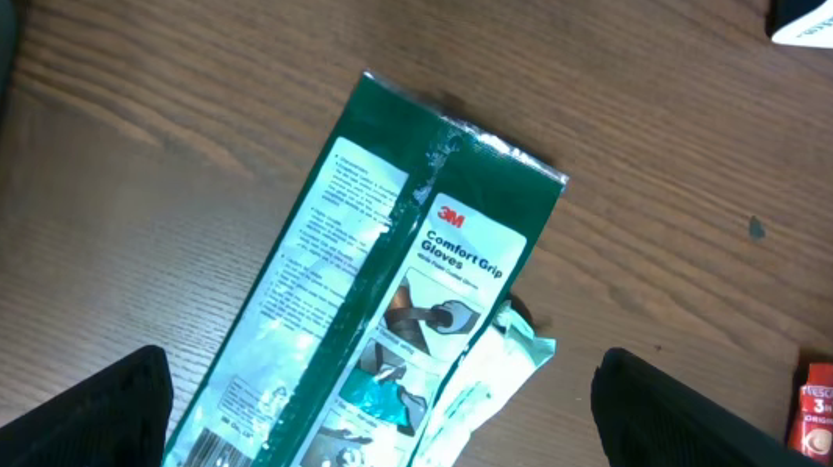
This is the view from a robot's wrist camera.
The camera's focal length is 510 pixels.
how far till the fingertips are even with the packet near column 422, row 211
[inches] Roughly 7.6 inches.
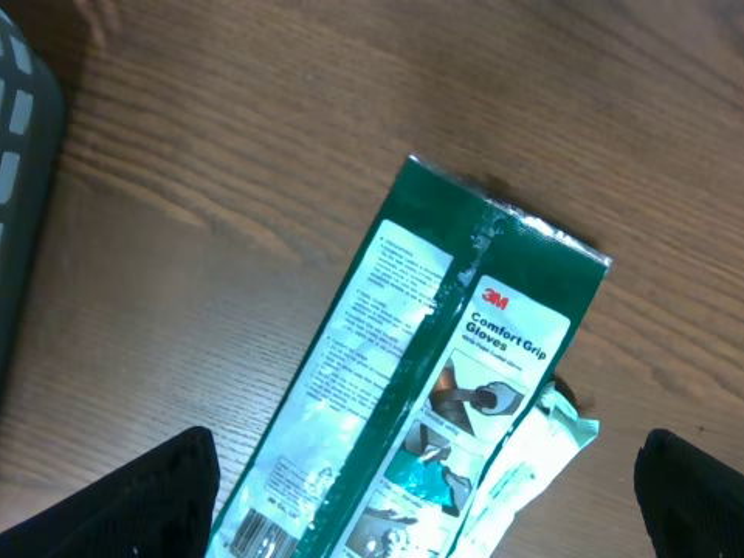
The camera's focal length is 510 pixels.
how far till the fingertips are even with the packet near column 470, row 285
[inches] Roughly 7.7 inches.
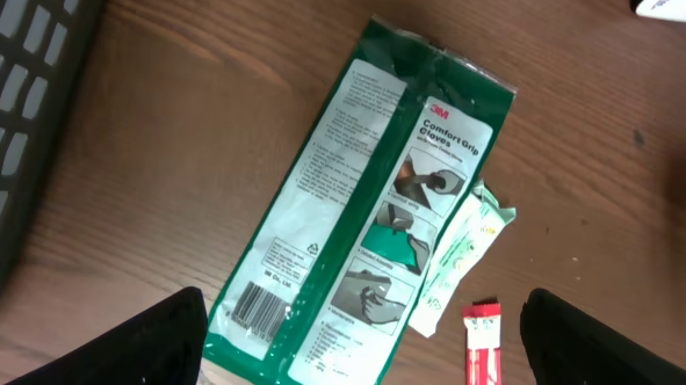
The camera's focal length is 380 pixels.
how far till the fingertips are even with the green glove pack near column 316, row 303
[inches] Roughly 5.4 inches.
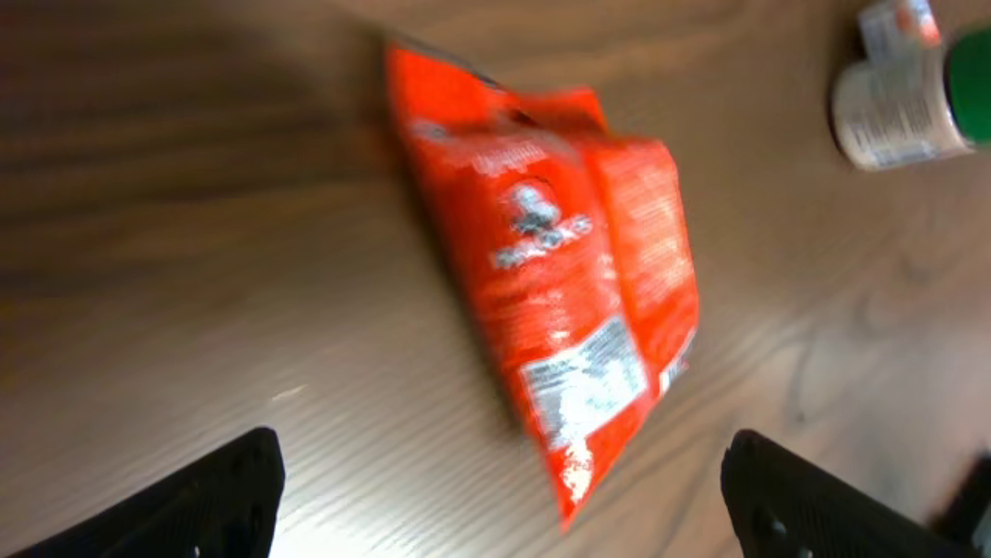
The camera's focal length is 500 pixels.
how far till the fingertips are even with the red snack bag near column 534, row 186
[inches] Roughly 3.4 inches.
